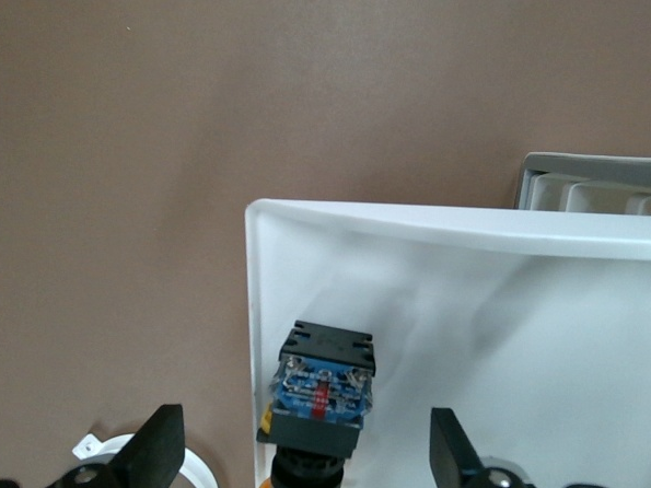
**Up or down from the gripper's aim in the wrist cam: how far to the button at (320, 399)?**
1.5 centimetres up

**What's the left-right separation from the fingertips to the button at (320, 399)?**
0.4 centimetres right

